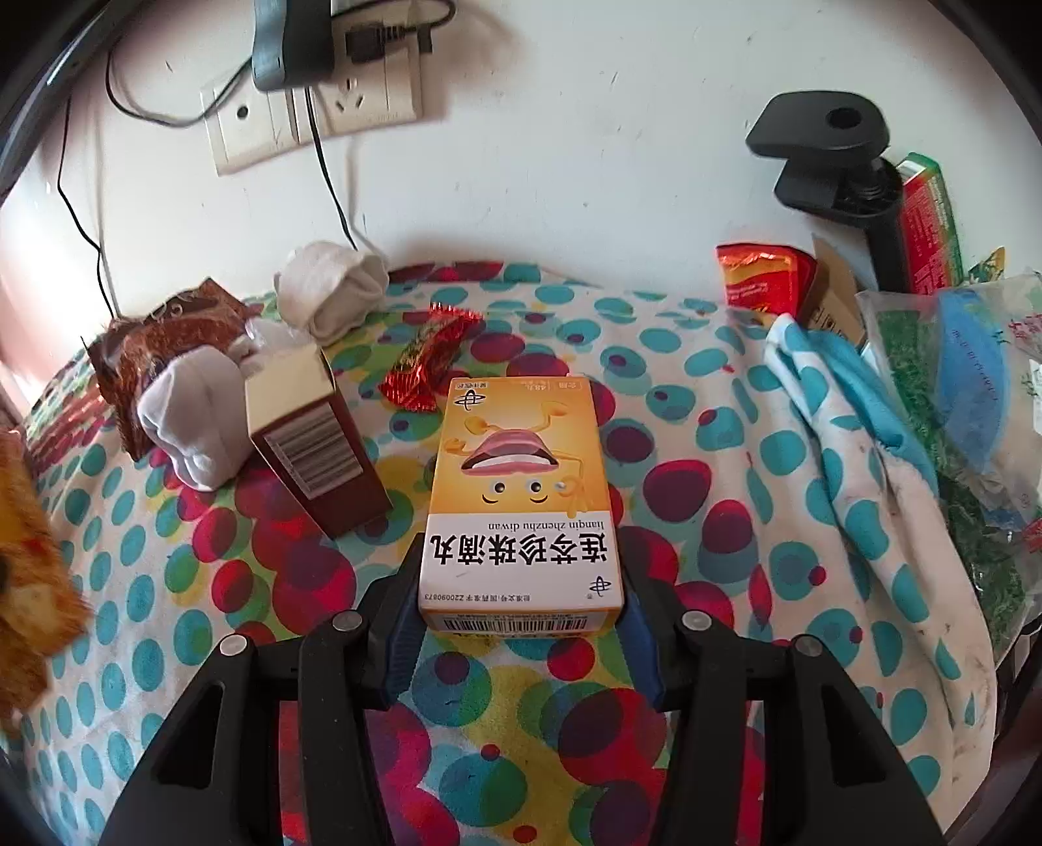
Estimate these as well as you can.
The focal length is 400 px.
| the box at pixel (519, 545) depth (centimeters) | 9.8 |
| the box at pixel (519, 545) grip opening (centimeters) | 4.9 |
